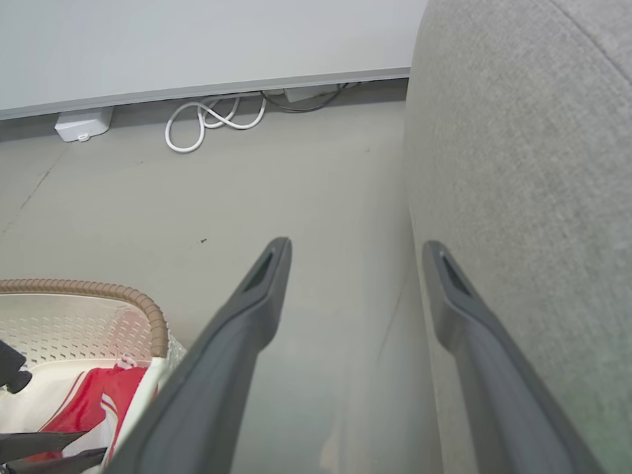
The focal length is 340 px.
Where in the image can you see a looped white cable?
[211, 118]

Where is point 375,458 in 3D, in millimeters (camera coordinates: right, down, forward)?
(58, 218, 319)

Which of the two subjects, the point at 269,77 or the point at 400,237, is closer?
the point at 400,237

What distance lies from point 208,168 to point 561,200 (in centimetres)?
59.2

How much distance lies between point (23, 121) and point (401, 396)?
979 millimetres

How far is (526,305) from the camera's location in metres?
0.104

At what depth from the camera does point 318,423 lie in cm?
34.8

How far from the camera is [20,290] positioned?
0.314 metres

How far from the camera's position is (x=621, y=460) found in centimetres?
6.5

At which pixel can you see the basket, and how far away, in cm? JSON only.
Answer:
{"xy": [62, 288], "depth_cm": 30.6}

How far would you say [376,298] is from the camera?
42.0 centimetres

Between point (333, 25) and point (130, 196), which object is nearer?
point (333, 25)

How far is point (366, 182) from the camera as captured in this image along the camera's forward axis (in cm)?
54.0

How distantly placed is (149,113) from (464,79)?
2.426 ft

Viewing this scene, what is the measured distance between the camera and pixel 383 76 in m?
0.599

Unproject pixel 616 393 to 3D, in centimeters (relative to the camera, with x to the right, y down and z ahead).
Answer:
(7.2, 3.8, 7.0)

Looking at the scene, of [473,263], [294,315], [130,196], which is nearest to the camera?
[473,263]

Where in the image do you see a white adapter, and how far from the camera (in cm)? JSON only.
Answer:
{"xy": [84, 122], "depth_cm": 70.1}

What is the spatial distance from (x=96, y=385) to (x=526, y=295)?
430 mm

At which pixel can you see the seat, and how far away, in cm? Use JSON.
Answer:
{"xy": [606, 193], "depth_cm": 8.2}

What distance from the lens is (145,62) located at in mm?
597
